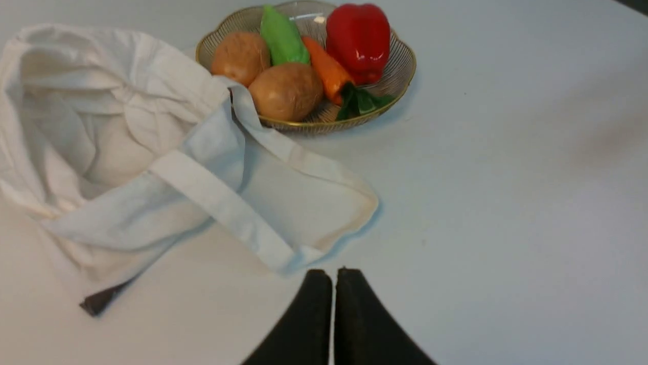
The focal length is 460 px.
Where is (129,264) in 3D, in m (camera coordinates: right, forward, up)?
(-0.153, 0.365, -0.065)

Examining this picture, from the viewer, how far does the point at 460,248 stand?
0.411 meters

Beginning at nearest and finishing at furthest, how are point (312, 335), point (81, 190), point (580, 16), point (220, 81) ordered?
point (312, 335)
point (81, 190)
point (220, 81)
point (580, 16)

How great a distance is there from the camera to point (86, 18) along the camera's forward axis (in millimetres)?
618

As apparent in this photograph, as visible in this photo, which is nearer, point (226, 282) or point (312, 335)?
point (312, 335)

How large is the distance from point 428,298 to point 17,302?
317 mm

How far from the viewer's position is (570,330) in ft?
1.197

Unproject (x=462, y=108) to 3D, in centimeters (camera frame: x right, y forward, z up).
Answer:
(16.7, 55.7, 8.9)

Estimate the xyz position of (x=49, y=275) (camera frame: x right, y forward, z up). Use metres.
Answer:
(-0.216, 0.365, -0.073)

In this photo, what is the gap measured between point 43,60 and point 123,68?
0.062 m

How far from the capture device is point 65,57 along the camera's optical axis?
400mm

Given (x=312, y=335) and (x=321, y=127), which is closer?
(x=312, y=335)

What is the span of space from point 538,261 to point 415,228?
0.110m

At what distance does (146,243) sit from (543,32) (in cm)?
64.4

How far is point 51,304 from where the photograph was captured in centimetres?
34.9

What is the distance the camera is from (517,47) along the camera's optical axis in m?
0.668

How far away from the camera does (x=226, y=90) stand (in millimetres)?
411

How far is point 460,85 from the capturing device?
0.589 meters

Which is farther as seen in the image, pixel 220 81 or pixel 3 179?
pixel 220 81

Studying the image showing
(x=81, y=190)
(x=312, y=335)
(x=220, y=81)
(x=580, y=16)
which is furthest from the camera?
(x=580, y=16)

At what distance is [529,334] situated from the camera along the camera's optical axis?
1.181ft

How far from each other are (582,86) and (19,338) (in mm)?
667

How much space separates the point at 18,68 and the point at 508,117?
490 millimetres
